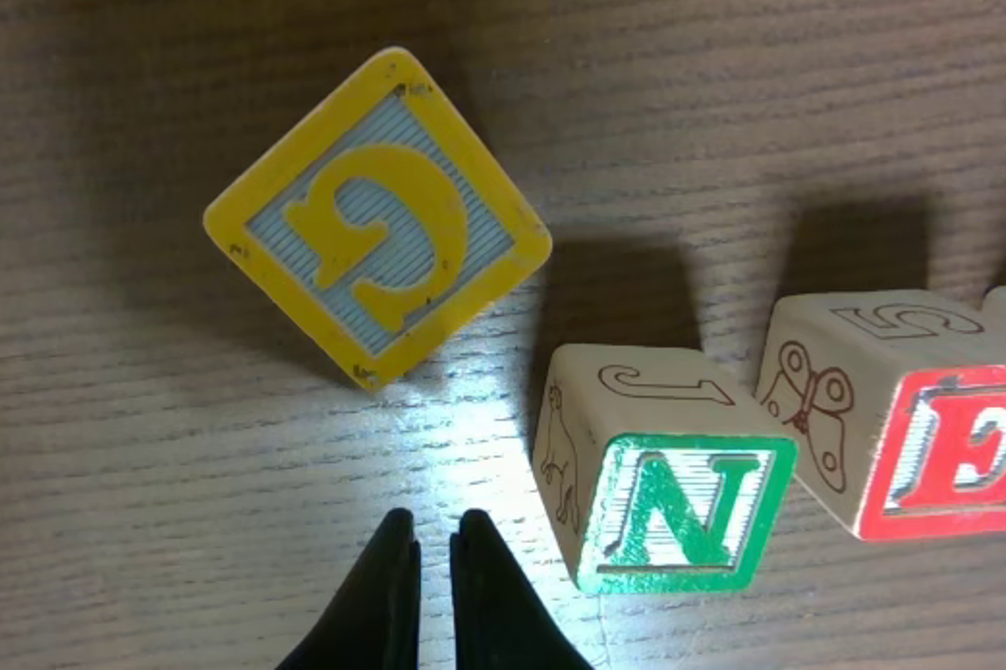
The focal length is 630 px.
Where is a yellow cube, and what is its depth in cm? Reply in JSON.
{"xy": [377, 224], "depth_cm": 7.2}
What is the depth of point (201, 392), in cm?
11.1
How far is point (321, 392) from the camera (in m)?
0.113
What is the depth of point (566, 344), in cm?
11.3
